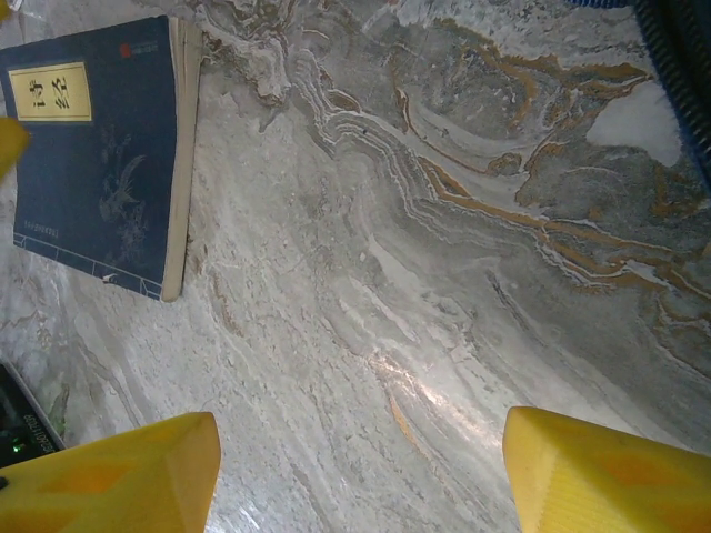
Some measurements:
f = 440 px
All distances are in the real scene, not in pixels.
Operator: Please compute the straight-line distance between the point at (1, 267) and the point at (466, 307).
Robot: About 0.398 meters.
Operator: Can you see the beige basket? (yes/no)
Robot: No.
Operator: book visible? (yes/no)
Robot: Yes.
